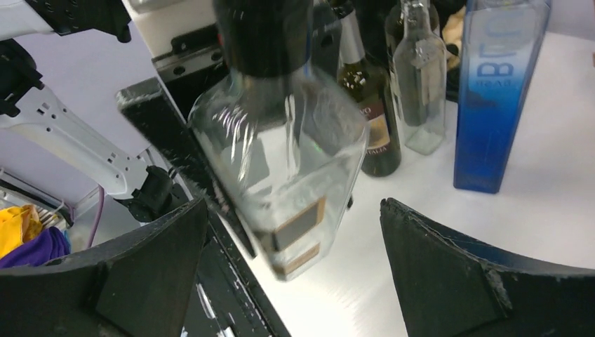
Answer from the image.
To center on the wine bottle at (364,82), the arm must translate right.
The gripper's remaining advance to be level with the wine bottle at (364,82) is 0.235 meters.
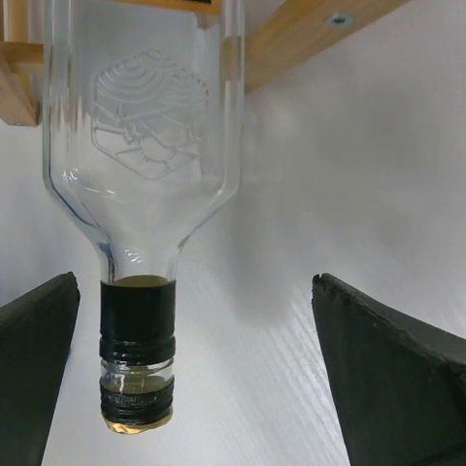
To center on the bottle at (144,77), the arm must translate left.
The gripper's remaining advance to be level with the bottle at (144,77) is 0.034 meters.
